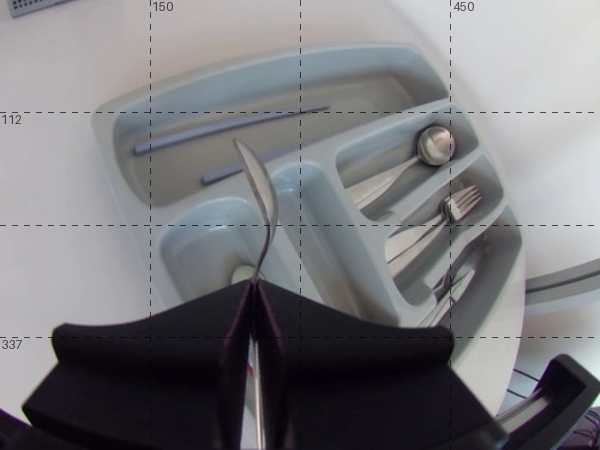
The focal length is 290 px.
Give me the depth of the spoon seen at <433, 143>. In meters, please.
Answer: about 0.285 m
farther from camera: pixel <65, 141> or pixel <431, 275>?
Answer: pixel <431, 275>
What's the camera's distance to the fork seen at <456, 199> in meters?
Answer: about 0.290 m
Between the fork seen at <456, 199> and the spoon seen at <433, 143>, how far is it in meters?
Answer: about 0.068 m
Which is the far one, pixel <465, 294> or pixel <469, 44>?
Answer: pixel <469, 44>
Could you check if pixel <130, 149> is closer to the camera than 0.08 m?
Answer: no
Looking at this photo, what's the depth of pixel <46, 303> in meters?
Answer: about 0.119 m
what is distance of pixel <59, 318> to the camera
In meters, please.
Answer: about 0.121 m
